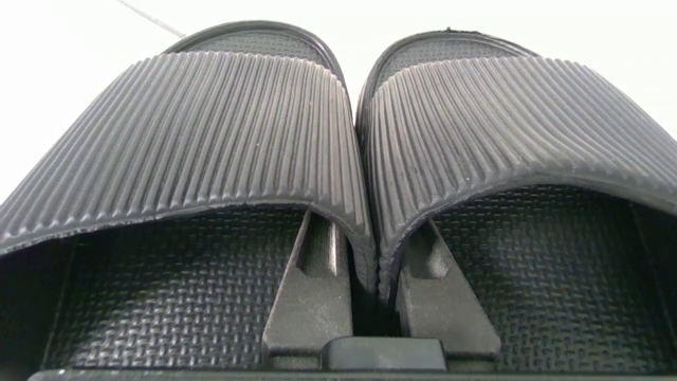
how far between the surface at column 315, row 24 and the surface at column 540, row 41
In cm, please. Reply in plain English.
My estimate is 20.1 cm.

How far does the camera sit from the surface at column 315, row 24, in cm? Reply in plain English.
Roughly 31.9 cm from the viewpoint.

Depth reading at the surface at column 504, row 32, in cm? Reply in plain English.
30.8 cm or so.

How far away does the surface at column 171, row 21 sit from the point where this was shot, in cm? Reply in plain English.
33.6 cm from the camera.

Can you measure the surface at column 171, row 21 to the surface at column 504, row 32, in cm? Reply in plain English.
Looks like 31.3 cm.

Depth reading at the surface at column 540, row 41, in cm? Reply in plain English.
The camera is 30.4 cm from the surface at column 540, row 41.

